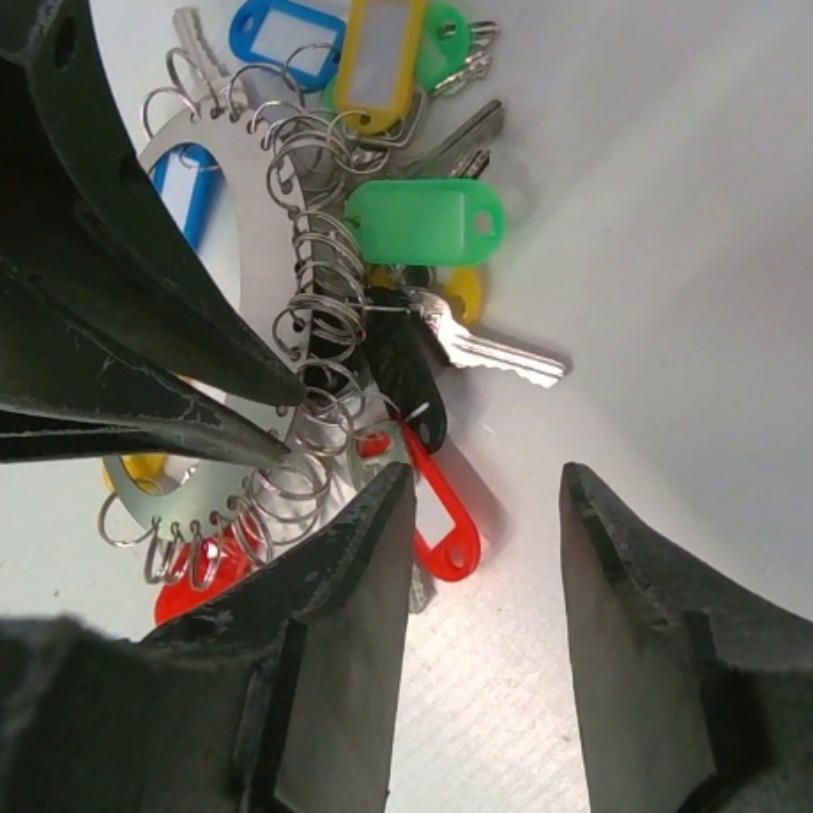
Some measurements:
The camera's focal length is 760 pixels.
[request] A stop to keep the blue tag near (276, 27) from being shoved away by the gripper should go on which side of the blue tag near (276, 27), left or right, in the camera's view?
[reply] left
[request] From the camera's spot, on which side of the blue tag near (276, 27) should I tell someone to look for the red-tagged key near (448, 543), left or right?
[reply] right
